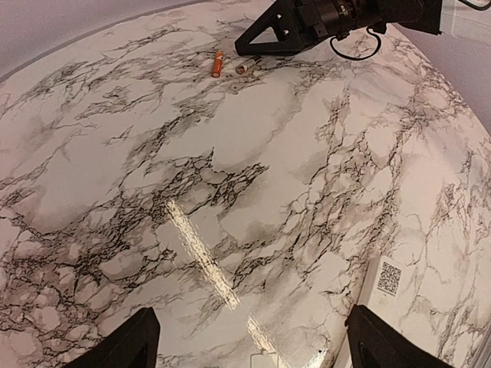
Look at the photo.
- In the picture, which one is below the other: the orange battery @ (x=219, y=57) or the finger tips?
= the finger tips
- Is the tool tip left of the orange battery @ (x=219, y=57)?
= no
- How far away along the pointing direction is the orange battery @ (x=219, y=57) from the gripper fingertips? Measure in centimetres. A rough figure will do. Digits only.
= 28
